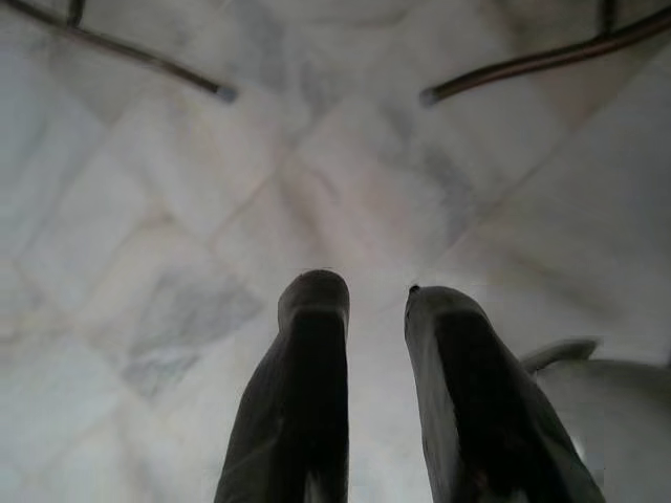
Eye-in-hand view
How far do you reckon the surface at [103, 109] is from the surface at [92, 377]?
They're about 19.3 inches apart.
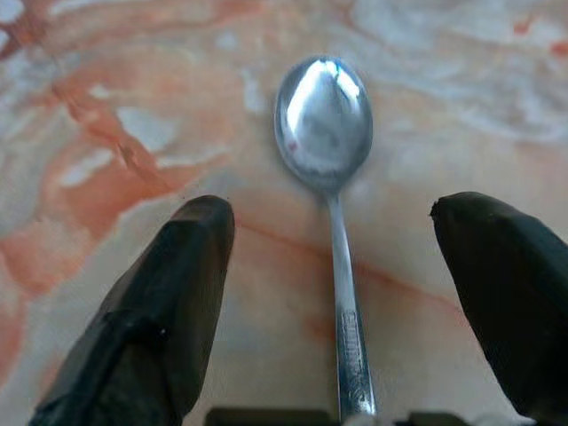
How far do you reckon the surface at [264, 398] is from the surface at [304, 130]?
They're about 3.8 inches apart.
